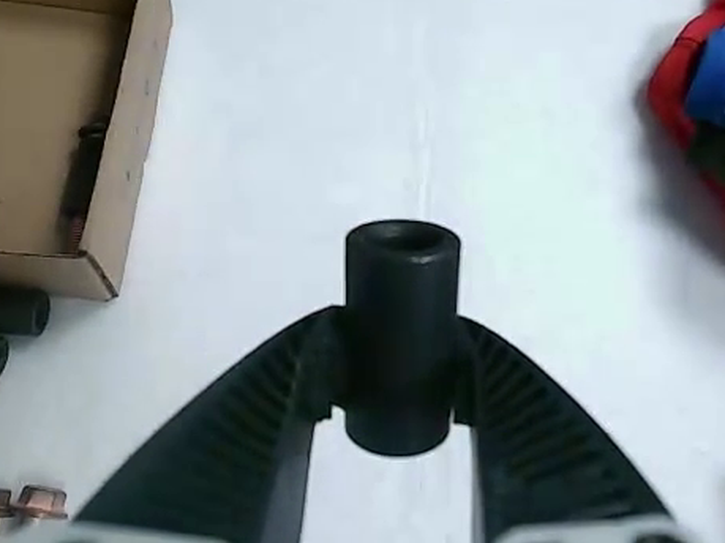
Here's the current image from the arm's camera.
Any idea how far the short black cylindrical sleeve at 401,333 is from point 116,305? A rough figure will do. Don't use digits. Twenty-two centimetres
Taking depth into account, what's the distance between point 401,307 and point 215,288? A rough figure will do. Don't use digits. Twenty-one centimetres
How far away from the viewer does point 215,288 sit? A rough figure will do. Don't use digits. Thirty-two centimetres
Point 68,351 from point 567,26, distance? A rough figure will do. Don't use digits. Thirty-one centimetres
